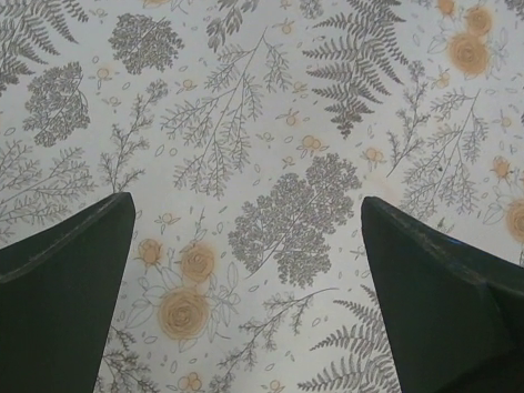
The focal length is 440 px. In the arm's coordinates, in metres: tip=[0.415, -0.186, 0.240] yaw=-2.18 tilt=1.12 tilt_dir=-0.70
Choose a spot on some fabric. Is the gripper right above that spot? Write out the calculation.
Fabric: at (250, 57)
Where the gripper would land: (205, 235)
Offset right in the picture ≈ 0.037 m
Offset up in the picture ≈ 0.159 m
Picture right, in the arm's axes = (cos(yaw), sin(yaw)) = (cos(-2.18), sin(-2.18)) = (-0.572, -0.820)
Picture up, in the arm's axes = (-sin(yaw), cos(yaw)) = (0.820, -0.572)
Move = offset right * picture right + offset up * picture up = 0.037 * (-0.572, -0.820) + 0.159 * (0.820, -0.572) = (0.109, -0.121) m
Target = tip + move = (0.415, -0.186) + (0.109, -0.121) = (0.524, -0.307) m
Length of the move = sqrt(0.109^2 + (-0.121)^2) = 0.163 m
Lined up (within 0.02 m)? 0.163 >= 0.02, so no
